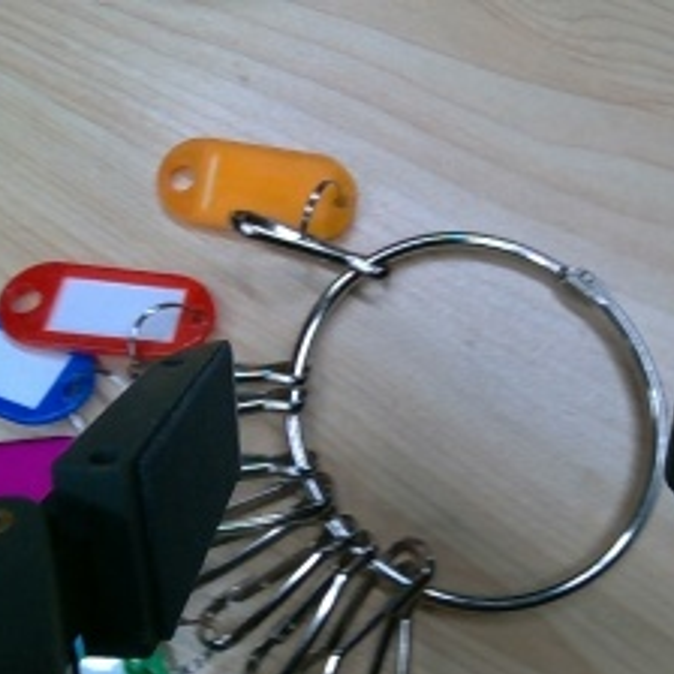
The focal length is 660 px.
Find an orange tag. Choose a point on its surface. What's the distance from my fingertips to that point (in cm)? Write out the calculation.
Where the fingertips would meet: at (450, 398), depth ≈ 11.2 cm
Orange tag: at (224, 176), depth ≈ 15.4 cm
Ahead = object depth - fingertip depth = 15.4 - 11.2 = 4.2 cm
Right of the fingertips ≈ -5.0 cm
Down from the fingertips ≈ -5.0 cm
Straight-line distance = √(ahead² + right² + down²) = √(4.2² + (-5.0)² + (-5.0)²) = 8.2 cm
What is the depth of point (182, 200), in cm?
15.5
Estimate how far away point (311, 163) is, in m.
0.155
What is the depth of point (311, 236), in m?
0.152
